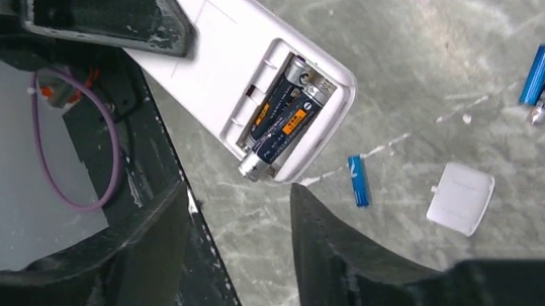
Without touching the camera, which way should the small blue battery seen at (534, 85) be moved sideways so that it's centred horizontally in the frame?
Left
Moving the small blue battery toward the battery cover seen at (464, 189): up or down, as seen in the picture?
Down
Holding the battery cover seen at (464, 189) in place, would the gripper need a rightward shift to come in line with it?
Yes
